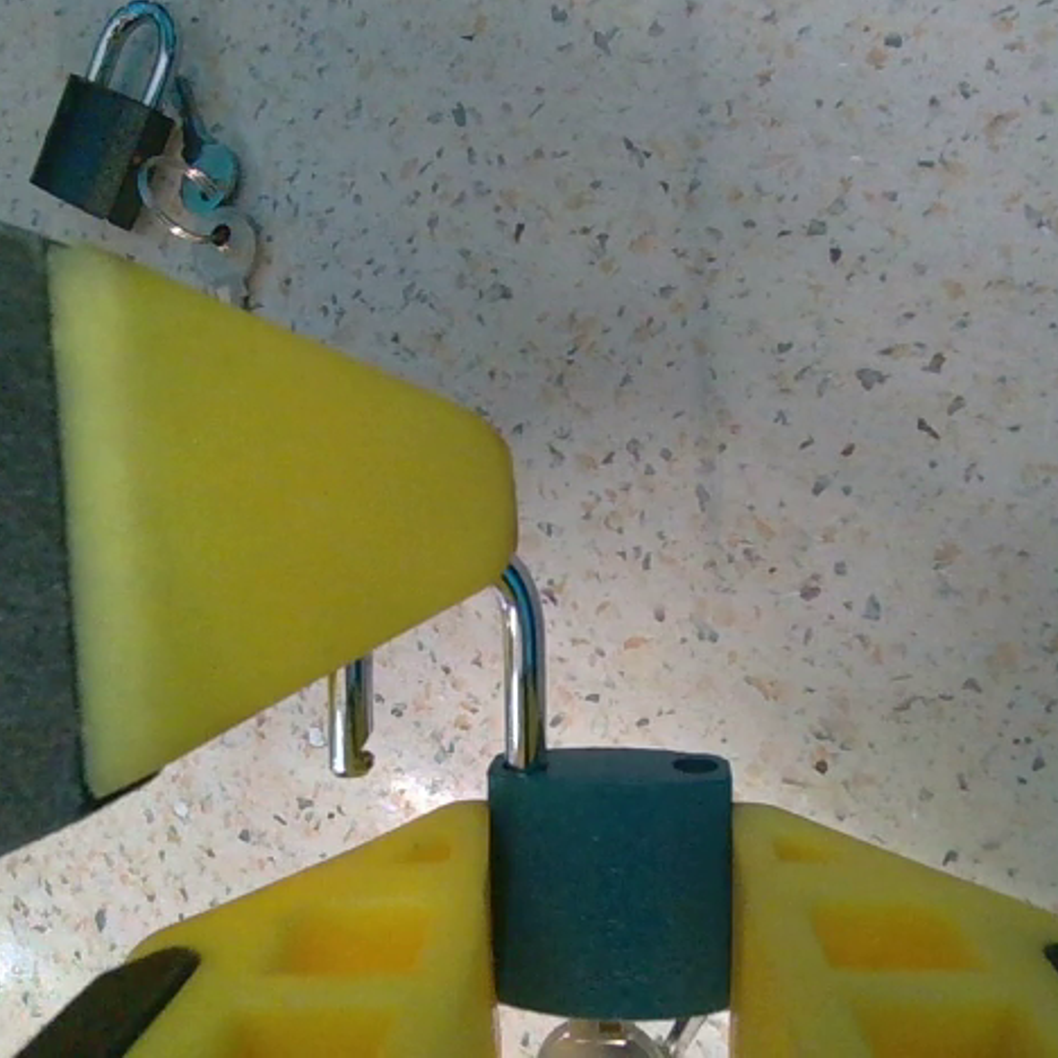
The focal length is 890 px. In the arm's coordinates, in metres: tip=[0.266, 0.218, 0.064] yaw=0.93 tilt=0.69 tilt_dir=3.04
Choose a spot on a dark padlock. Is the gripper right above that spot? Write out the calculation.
Dark padlock: pixel (611, 880)
Spot straight below the gripper: (615, 853)
Gap right in the picture ≈ 0.004 m
Gap up in the picture ≈ 0.000 m
Picture right, in the arm's axes = (cos(yaw), sin(yaw)) = (cos(0.93), sin(0.93)) = (0.598, 0.802)
Picture up, in the arm's axes = (-sin(yaw), cos(yaw)) = (-0.802, 0.598)
Move = gap right × picture right + gap up × picture up = 0.004 × (0.598, 0.802) + 0.000 × (-0.802, 0.598) = (0.002, 0.003) m
Target = tip + move = (0.266, 0.218) + (0.002, 0.003) = (0.268, 0.221) m
Distance to move = √(0.002² + 0.003²) = 0.004 m
Lined up (within 0.02 m)? 0.004 < 0.02, so yes
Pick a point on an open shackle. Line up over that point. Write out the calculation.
Open shackle: pixel (525, 663)
Spot straight below the gripper: (615, 853)
Gap right in the picture ≈ -0.006 m
Gap up in the picture ≈ 0.021 m
Picture right, in the arm's axes = (cos(yaw), sin(yaw)) = (cos(0.93), sin(0.93)) = (0.598, 0.802)
Picture up, in the arm's axes = (-sin(yaw), cos(yaw)) = (-0.802, 0.598)
Move = gap right × picture right + gap up × picture up = -0.006 × (0.598, 0.802) + 0.021 × (-0.802, 0.598) = (-0.020, 0.008) m
Target = tip + move = (0.266, 0.218) + (-0.020, 0.008) = (0.246, 0.226) m
Distance to move = √((-0.020)² + 0.008²) = 0.022 m
Lined up before the move (within 0.02 m)? 0.022 ≥ 0.02, so no
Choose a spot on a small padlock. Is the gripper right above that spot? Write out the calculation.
Small padlock: pixel (93, 143)
Spot straight below the gripper: (615, 853)
Gap right in the picture ≈ -0.143 m
Gap up in the picture ≈ 0.137 m
Picture right, in the arm's axes = (cos(yaw), sin(yaw)) = (cos(0.93), sin(0.93)) = (0.598, 0.802)
Picture up, in the arm's axes = (-sin(yaw), cos(yaw)) = (-0.802, 0.598)
Move = gap right × picture right + gap up × picture up = -0.143 × (0.598, 0.802) + 0.137 × (-0.802, 0.598) = (-0.195, -0.033) m
Target = tip + move = (0.266, 0.218) + (-0.195, -0.033) = (0.071, 0.185) m
Distance to move = √((-0.195)² + (-0.033)²) = 0.198 m
Lined up (within 0.02 m)? 0.198 ≥ 0.02, so no
